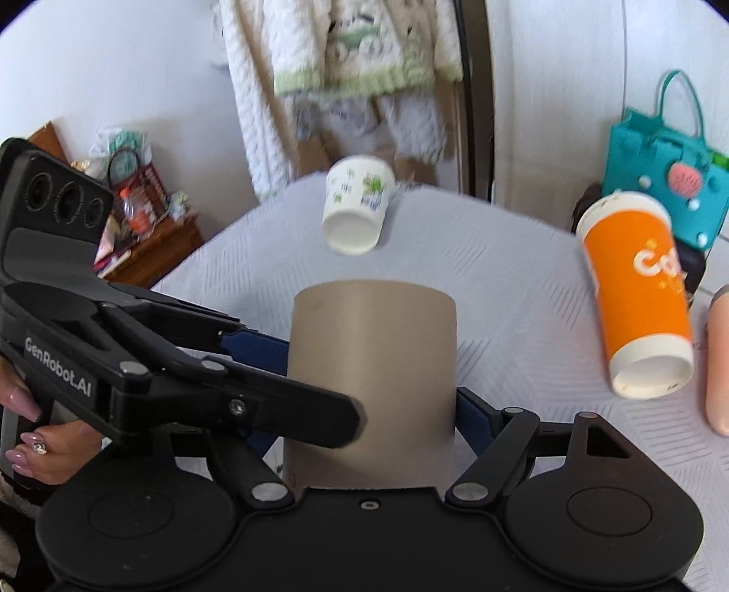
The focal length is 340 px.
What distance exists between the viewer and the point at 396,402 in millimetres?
105

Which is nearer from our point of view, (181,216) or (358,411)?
(358,411)

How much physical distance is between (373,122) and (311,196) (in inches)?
38.04

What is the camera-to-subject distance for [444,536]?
4.4 centimetres

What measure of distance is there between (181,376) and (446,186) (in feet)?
4.085

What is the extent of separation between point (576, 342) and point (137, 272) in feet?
3.587

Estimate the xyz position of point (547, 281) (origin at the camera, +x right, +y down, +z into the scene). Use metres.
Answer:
(0.148, -0.030, 0.248)

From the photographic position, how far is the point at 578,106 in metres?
0.586

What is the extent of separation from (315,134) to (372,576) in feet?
5.202

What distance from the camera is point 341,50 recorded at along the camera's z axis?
0.537 metres

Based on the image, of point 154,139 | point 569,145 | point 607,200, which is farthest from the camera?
point 154,139

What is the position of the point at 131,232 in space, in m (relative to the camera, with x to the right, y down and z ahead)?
(-0.742, -0.268, 0.855)

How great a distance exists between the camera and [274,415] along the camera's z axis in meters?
0.088

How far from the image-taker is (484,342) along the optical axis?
221mm

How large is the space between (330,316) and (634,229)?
8.47 inches

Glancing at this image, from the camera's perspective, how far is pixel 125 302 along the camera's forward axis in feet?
0.398

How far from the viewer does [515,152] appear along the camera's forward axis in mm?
791

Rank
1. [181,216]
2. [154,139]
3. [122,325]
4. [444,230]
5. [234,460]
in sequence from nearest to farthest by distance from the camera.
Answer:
[234,460], [122,325], [444,230], [181,216], [154,139]

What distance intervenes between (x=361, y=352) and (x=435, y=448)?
0.137 ft

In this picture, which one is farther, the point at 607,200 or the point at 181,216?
the point at 181,216

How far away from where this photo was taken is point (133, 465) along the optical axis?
0.183 feet

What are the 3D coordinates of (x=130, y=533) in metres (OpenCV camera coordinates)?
(-0.039, 0.035, 0.037)

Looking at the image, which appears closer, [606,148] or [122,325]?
[122,325]
